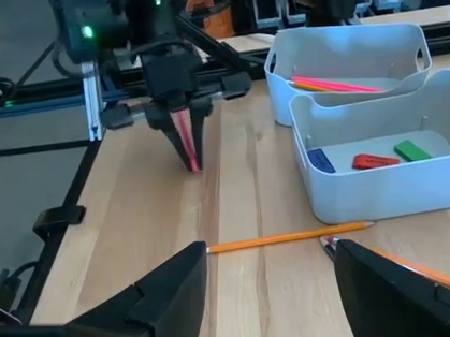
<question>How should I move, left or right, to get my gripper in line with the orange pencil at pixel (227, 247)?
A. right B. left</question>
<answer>B</answer>
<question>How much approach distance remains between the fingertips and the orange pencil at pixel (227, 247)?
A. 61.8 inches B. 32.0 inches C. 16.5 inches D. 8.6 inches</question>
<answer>D</answer>
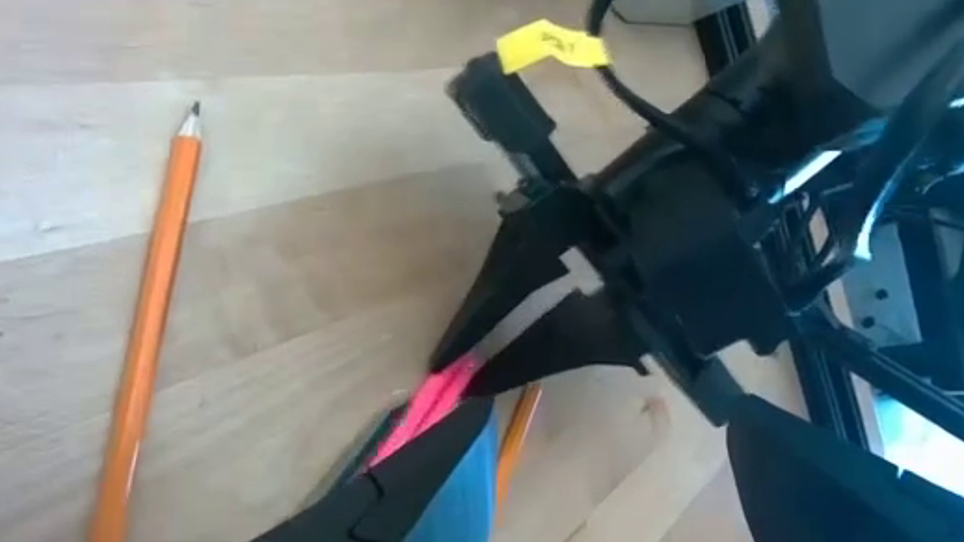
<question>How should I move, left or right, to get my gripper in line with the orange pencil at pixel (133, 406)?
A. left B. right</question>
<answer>A</answer>
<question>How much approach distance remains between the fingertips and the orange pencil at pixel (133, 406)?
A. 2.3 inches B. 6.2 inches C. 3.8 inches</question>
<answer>A</answer>
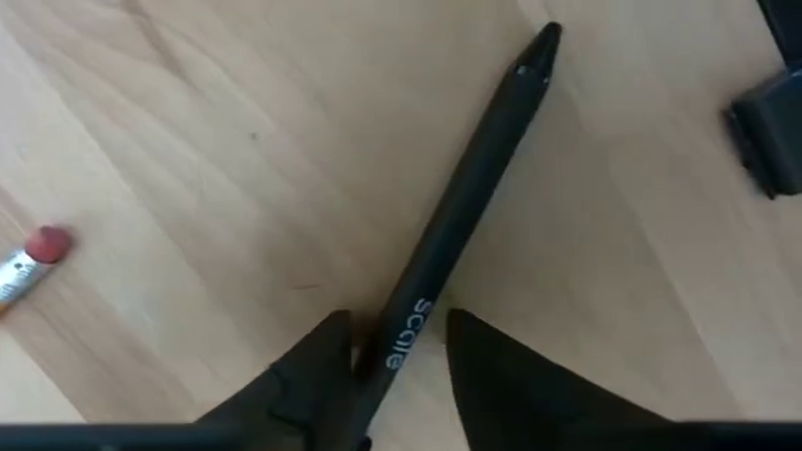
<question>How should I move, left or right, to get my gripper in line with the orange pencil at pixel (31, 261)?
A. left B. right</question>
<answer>A</answer>
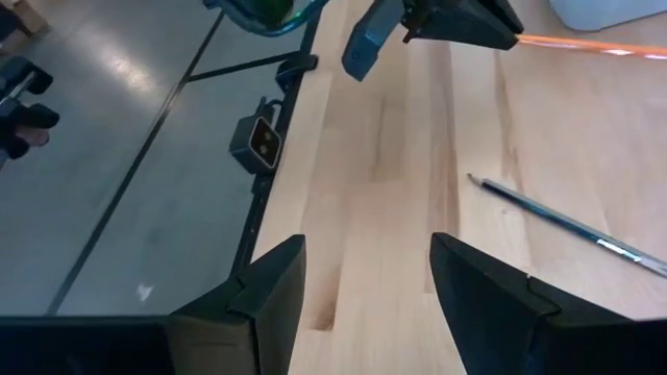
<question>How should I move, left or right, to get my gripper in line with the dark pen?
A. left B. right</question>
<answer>B</answer>
